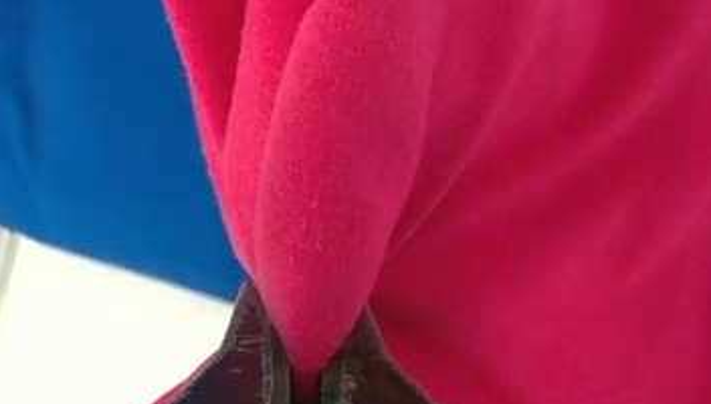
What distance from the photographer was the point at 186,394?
0.095 m

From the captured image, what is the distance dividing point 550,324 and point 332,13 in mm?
80

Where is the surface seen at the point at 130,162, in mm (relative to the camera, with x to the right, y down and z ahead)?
(-83, -15, 318)

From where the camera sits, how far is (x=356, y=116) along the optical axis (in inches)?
4.62

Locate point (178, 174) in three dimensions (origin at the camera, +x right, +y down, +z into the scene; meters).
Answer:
(-0.064, -0.010, 0.310)

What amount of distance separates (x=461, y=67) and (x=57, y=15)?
24.7cm

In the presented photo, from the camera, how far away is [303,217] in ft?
0.378

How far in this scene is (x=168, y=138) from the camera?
1.022ft

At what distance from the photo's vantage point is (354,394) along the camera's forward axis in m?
0.095

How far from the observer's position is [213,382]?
0.098 meters

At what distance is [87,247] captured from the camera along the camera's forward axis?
1.087 ft

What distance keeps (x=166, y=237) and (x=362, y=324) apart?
20.8cm

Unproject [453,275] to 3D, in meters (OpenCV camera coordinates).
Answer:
(0.017, 0.013, 0.154)

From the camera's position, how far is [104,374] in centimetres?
35.8

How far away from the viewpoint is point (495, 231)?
0.159 meters
